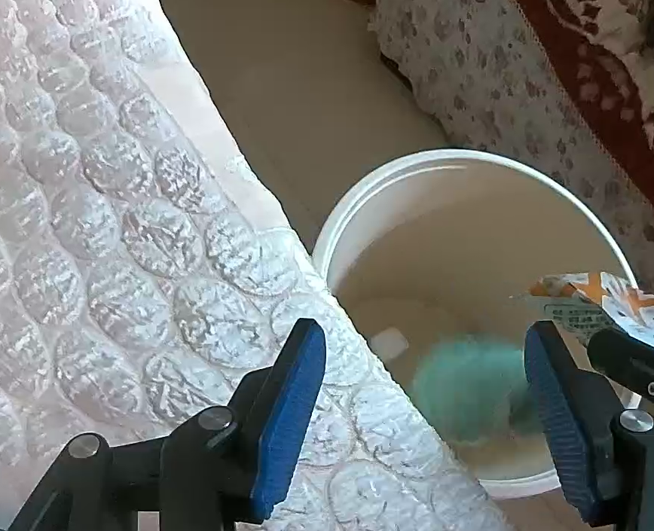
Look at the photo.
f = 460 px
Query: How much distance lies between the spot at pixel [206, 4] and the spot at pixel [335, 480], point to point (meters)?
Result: Estimated: 1.142 m.
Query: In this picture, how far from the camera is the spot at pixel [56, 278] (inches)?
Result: Approximately 6.9 in.
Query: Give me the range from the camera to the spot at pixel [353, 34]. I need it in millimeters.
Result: Approximately 991 mm.
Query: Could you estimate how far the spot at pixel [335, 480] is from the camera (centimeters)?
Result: 15.5 cm, roughly.
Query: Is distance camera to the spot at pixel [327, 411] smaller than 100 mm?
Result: nope
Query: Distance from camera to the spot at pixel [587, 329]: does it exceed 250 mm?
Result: nope
